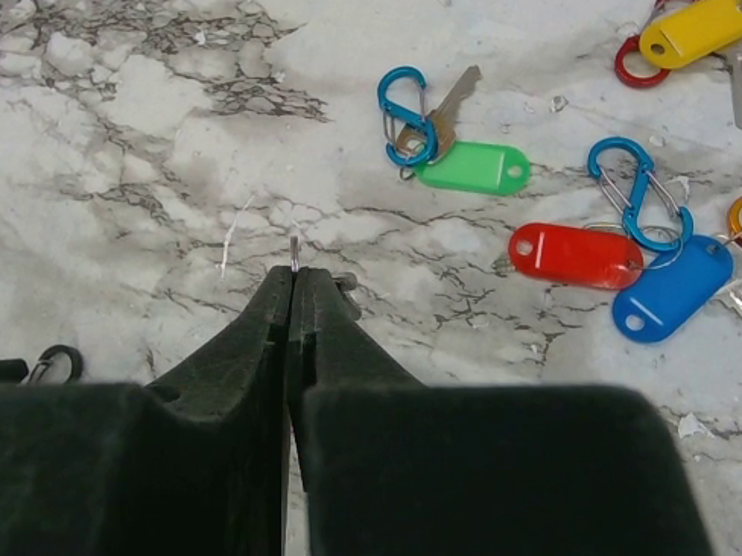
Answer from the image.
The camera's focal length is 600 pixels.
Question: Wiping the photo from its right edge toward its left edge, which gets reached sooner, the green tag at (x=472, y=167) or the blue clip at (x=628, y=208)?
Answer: the blue clip

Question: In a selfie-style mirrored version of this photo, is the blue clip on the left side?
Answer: yes

